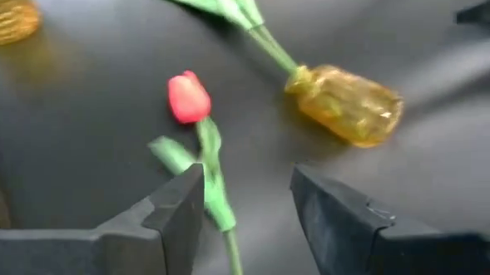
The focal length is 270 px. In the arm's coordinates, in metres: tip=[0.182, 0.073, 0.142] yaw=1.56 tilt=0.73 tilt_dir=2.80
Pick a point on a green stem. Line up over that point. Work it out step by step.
Green stem: at (234, 254)
Where the gripper would land: (190, 201)
Offset right in the picture ≈ 0.043 m
Offset up in the picture ≈ -0.047 m
Picture right, in the arm's axes = (cos(yaw), sin(yaw)) = (cos(1.56), sin(1.56)) = (0.011, 1.000)
Picture up, in the arm's axes = (-sin(yaw), cos(yaw)) = (-1.000, 0.011)
Move = offset right × picture right + offset up × picture up = 0.043 × (0.011, 1.000) + (-0.047) × (-1.000, 0.011) = (0.047, 0.042) m
New position = tip + move = (0.182, 0.073) + (0.047, 0.042) = (0.229, 0.115) m
Distance to move = √(0.047² + 0.042²) = 0.063 m
Lined up already (within 0.02 m)? 0.063 ≥ 0.02, so no
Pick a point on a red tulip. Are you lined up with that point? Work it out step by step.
Red tulip: at (189, 99)
Where the gripper would land: (190, 201)
Offset right in the picture ≈ -0.010 m
Offset up in the picture ≈ 0.088 m
Picture right, in the arm's axes = (cos(yaw), sin(yaw)) = (cos(1.56), sin(1.56)) = (0.011, 1.000)
Picture up, in the arm's axes = (-sin(yaw), cos(yaw)) = (-1.000, 0.011)
Move = offset right × picture right + offset up × picture up = -0.010 × (0.011, 1.000) + 0.088 × (-1.000, 0.011) = (-0.088, -0.009) m
New position = tip + move = (0.182, 0.073) + (-0.088, -0.009) = (0.094, 0.064) m
Distance to move = √((-0.088)² + (-0.009)²) = 0.088 m
Lined up (within 0.02 m)? 0.088 ≥ 0.02, so no
